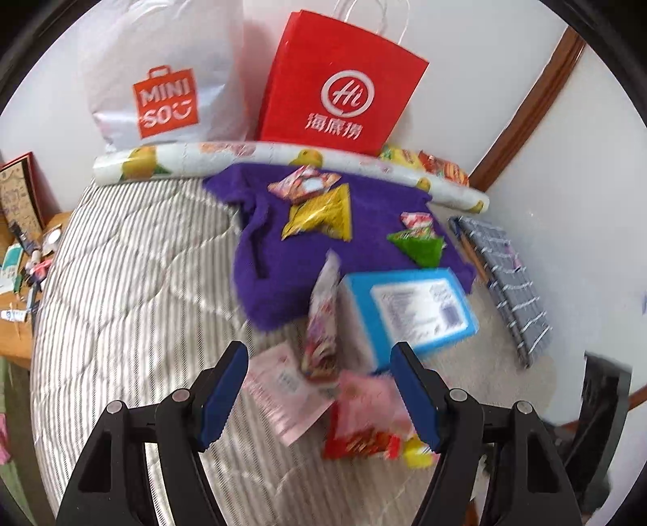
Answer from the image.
I'd like the distance from the camera to the red paper bag at 340,85. Say it as you would aloud.
twenty-nine centimetres
Quick one: depth of the green packet at 419,247? Say it as you would aloud.
thirty-two centimetres
How far from the camera would you say the blue box at 413,310 is? Say it as you would aloud.
twenty-two centimetres
Could you work out the distance between the blue box at 413,310 and the pale pink packet at 283,389? Say it as you would aloud.
fourteen centimetres
Need the farther of the red packet at 364,441 and the surface at 410,147 from the camera.
the surface at 410,147
